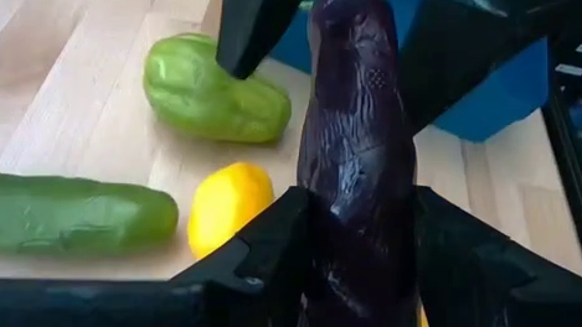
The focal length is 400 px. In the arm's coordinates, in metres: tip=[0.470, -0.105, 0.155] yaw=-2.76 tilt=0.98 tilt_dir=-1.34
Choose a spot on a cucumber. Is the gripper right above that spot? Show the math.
Cucumber: pixel (36, 208)
Spot straight below the gripper: (349, 208)
Gap right in the image ≈ -0.131 m
Gap up in the image ≈ 0.042 m
Image right, in the arm's axes = (cos(yaw), sin(yaw)) = (cos(-2.76), sin(-2.76)) = (-0.928, -0.372)
Image up, in the arm's axes = (-sin(yaw), cos(yaw)) = (0.372, -0.928)
Move = gap right × image right + gap up × image up = -0.131 × (-0.928, -0.372) + 0.042 × (0.372, -0.928) = (0.137, 0.010) m
Goal = tip + move = (0.470, -0.105) + (0.137, 0.010) = (0.607, -0.095) m
Distance to move = √(0.137² + 0.010²) = 0.137 m
Lined up (within 0.02 m)? 0.137 ≥ 0.02, so no
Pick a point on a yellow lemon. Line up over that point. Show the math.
Yellow lemon: pixel (227, 202)
Spot straight below the gripper: (349, 208)
Gap right in the image ≈ -0.034 m
Gap up in the image ≈ 0.051 m
Image right, in the arm's axes = (cos(yaw), sin(yaw)) = (cos(-2.76), sin(-2.76)) = (-0.928, -0.372)
Image up, in the arm's axes = (-sin(yaw), cos(yaw)) = (0.372, -0.928)
Move = gap right × image right + gap up × image up = -0.034 × (-0.928, -0.372) + 0.051 × (0.372, -0.928) = (0.051, -0.035) m
Goal = tip + move = (0.470, -0.105) + (0.051, -0.035) = (0.521, -0.140) m
Distance to move = √(0.051² + (-0.035)²) = 0.062 m
Lined up before the move (within 0.02 m)? 0.062 ≥ 0.02, so no
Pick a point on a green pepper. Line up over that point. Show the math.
Green pepper: pixel (210, 91)
Spot straight below the gripper: (349, 208)
Gap right in the image ≈ -0.054 m
Gap up in the image ≈ 0.125 m
Image right, in the arm's axes = (cos(yaw), sin(yaw)) = (cos(-2.76), sin(-2.76)) = (-0.928, -0.372)
Image up, in the arm's axes = (-sin(yaw), cos(yaw)) = (0.372, -0.928)
Move = gap right × image right + gap up × image up = -0.054 × (-0.928, -0.372) + 0.125 × (0.372, -0.928) = (0.097, -0.096) m
Goal = tip + move = (0.470, -0.105) + (0.097, -0.096) = (0.567, -0.201) m
Distance to move = √(0.097² + (-0.096)²) = 0.136 m
Lined up before the move (within 0.02 m)? 0.136 ≥ 0.02, so no
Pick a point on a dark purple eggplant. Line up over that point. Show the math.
Dark purple eggplant: pixel (354, 123)
Spot straight below the gripper: (349, 208)
Gap right in the image ≈ -0.005 m
Gap up in the image ≈ 0.012 m
Image right, in the arm's axes = (cos(yaw), sin(yaw)) = (cos(-2.76), sin(-2.76)) = (-0.928, -0.372)
Image up, in the arm's axes = (-sin(yaw), cos(yaw)) = (0.372, -0.928)
Move = gap right × image right + gap up × image up = -0.005 × (-0.928, -0.372) + 0.012 × (0.372, -0.928) = (0.009, -0.009) m
Goal = tip + move = (0.470, -0.105) + (0.009, -0.009) = (0.479, -0.114) m
Distance to move = √(0.009² + (-0.009)²) = 0.013 m
Lined up before the move (within 0.02 m)? 0.013 < 0.02, so yes
